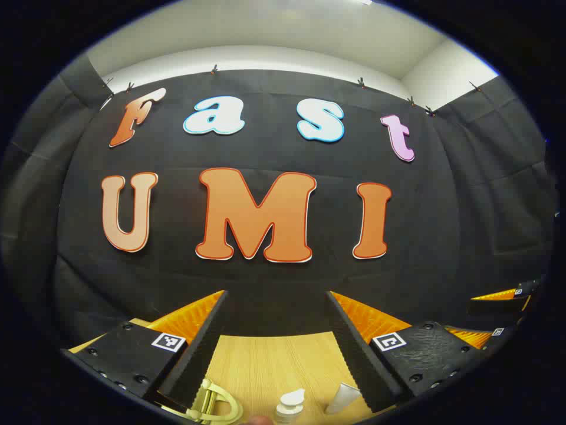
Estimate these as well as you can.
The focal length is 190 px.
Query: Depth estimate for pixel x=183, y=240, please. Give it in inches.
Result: 21.1 inches
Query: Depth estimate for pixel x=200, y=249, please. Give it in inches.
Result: 21.1 inches
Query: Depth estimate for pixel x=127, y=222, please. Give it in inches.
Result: 19.7 inches
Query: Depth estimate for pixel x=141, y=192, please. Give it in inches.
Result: 20.4 inches
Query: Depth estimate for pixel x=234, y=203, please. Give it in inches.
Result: 22.5 inches
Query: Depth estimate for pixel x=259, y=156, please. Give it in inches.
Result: 23.5 inches
